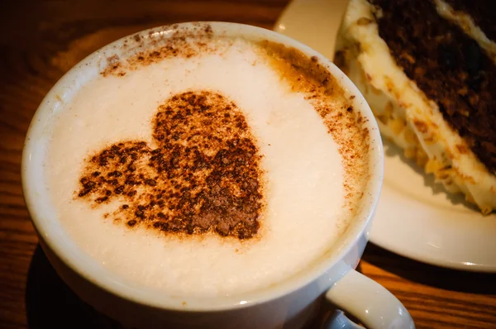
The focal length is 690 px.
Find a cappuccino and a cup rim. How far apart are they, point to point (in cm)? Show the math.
Cappuccino: at (206, 160), depth ≈ 20.8 cm
Cup rim: at (220, 299), depth ≈ 17.2 cm
Gap across the image ≈ 3.5 cm
Depth gap = 20.8 - 17.2 = 3.6 cm
Total distance = √(gap across the image² + depth gap²) = √(3.5² + 3.6²) = 5.0 cm
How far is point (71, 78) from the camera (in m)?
0.22
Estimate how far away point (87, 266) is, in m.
0.18
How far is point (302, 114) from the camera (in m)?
0.22
